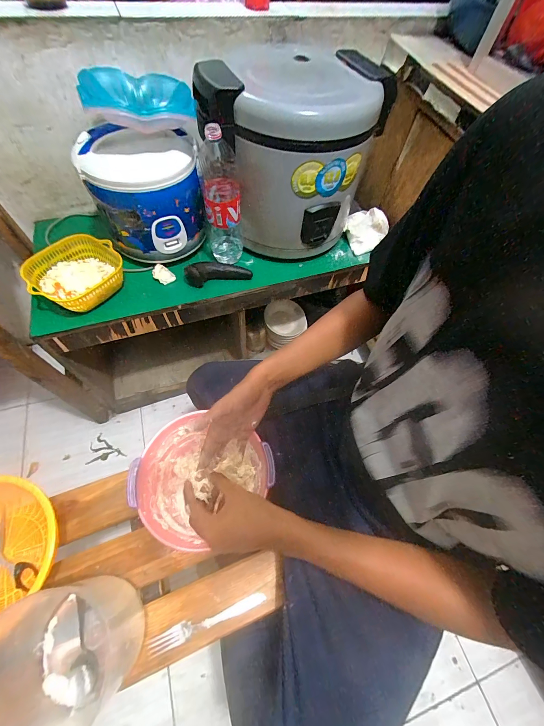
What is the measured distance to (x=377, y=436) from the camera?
407 millimetres

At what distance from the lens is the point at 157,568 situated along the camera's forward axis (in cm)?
47.6

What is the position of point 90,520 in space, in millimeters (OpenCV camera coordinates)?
(-312, 270, 499)

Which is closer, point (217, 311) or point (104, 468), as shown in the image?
point (217, 311)

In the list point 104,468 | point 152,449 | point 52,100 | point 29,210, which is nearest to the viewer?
point 152,449

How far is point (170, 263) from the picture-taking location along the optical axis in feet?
2.54

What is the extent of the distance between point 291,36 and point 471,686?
1.69 m

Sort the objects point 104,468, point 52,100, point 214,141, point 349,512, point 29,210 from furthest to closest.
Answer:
point 104,468 → point 29,210 → point 52,100 → point 214,141 → point 349,512

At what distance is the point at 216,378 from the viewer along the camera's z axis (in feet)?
2.15

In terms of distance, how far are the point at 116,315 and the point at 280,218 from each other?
1.497 feet

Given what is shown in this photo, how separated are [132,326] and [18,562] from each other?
1.625ft

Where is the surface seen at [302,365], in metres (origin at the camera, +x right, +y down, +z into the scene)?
(0.048, 0.004, 0.459)

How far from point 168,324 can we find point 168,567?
1.779 feet

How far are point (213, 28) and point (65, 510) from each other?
1029mm

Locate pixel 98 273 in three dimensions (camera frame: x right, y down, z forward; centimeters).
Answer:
(-41.6, -21.5, 69.8)

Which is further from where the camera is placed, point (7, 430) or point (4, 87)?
point (7, 430)

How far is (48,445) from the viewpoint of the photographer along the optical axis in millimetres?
1020

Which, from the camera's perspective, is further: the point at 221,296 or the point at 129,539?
the point at 221,296

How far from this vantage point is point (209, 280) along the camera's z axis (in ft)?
2.51

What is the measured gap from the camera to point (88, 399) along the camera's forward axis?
0.94 metres

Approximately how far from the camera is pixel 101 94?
60.8 centimetres

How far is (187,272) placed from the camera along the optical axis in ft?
2.44

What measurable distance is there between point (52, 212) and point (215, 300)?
0.55 metres
